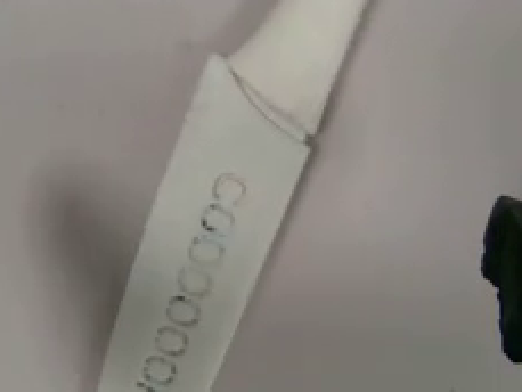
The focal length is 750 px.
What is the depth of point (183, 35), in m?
0.167
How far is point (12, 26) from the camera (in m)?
0.169
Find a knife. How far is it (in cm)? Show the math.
Position in the image: (235, 167)
Edges: (174, 150), (287, 198)
Apparent span = sqrt((287 - 174)**2 + (198 - 150)**2) = 123 px
True span ~ 2.7 cm
Distance from the camera = focal length * true span / apparent span = 750 * 2.7 / 123 = 16.5 cm
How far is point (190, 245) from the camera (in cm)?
17.2
